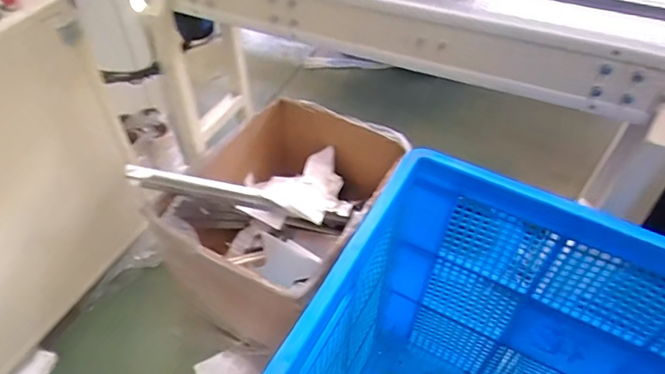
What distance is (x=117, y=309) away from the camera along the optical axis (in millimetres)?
1397

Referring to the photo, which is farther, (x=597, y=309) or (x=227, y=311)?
(x=227, y=311)

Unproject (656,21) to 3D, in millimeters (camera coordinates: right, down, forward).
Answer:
(405, -207, 610)

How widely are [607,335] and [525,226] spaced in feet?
0.68

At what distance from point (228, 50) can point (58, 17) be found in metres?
0.40

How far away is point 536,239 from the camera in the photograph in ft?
2.14

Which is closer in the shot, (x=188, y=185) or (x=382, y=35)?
(x=382, y=35)

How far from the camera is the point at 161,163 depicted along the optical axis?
1575mm

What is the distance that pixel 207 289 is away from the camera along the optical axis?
4.079 ft

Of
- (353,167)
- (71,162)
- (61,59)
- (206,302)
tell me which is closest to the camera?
(61,59)

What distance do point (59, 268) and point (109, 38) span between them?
0.69 meters

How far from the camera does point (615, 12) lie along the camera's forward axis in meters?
0.65

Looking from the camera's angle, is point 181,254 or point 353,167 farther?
point 353,167

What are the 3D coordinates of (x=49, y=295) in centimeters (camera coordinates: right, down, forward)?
(-72.0, 27.5, 123.9)

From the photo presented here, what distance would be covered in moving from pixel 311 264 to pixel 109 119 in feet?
2.03

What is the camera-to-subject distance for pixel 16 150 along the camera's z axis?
1.02m

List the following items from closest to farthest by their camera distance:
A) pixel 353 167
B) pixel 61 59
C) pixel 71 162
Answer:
pixel 61 59 < pixel 71 162 < pixel 353 167

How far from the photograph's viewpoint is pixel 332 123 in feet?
4.48

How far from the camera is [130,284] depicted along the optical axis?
147.0cm

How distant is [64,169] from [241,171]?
0.49m

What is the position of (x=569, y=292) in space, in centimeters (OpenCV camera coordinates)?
(32.8, 14.6, 67.4)

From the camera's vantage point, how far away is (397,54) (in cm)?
85.2

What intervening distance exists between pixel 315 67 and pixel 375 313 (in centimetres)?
141.1
